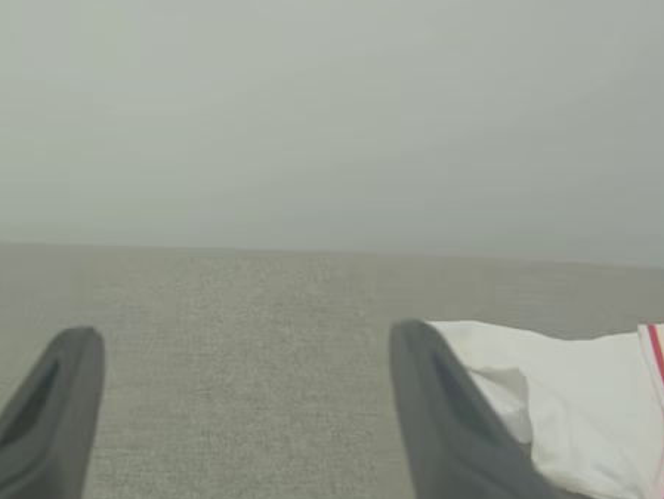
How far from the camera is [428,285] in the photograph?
0.461m

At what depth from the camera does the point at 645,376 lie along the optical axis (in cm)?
37.4

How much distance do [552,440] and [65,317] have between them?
0.248 meters

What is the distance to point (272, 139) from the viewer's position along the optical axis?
639mm

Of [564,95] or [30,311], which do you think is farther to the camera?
[564,95]

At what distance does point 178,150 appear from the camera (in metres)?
0.635

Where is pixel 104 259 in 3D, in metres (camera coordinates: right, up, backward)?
(-0.146, -0.006, -0.452)

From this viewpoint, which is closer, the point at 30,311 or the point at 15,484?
the point at 15,484

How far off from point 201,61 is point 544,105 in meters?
0.299

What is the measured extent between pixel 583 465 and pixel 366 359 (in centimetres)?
11.9

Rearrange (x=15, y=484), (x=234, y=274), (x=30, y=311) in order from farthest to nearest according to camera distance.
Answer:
(x=234, y=274) → (x=30, y=311) → (x=15, y=484)

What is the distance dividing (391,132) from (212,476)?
427 millimetres

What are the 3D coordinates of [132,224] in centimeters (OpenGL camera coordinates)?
(-18.6, 2.3, -66.0)

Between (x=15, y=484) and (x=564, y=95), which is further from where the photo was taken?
(x=564, y=95)

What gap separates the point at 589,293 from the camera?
0.472 meters

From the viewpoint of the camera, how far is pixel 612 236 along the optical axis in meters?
0.721

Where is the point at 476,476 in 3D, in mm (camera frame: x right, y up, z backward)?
(15, -24, -76)

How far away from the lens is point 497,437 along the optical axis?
0.082m

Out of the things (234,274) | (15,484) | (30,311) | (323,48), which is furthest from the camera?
(323,48)

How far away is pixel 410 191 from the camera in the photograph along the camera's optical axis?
67.6cm

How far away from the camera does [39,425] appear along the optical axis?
7.9cm

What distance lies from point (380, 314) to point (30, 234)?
0.393 m

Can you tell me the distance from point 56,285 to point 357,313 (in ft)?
0.578
